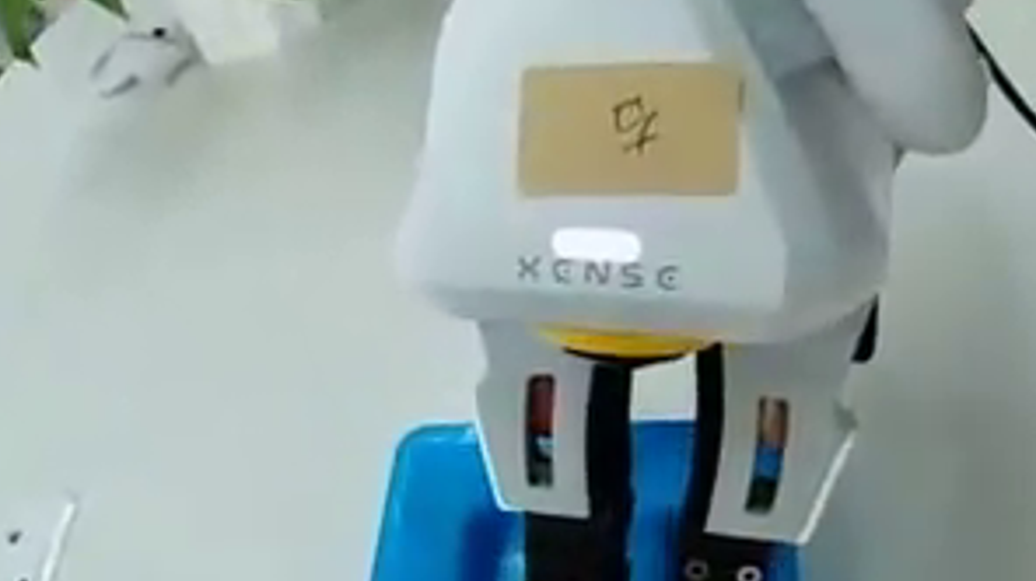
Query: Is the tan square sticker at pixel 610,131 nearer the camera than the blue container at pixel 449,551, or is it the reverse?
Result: The tan square sticker
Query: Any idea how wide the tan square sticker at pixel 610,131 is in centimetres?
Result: 1.5 cm
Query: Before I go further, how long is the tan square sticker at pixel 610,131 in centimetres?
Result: 2.5 cm
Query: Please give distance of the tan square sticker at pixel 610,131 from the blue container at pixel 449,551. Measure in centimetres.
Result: 19.9 cm
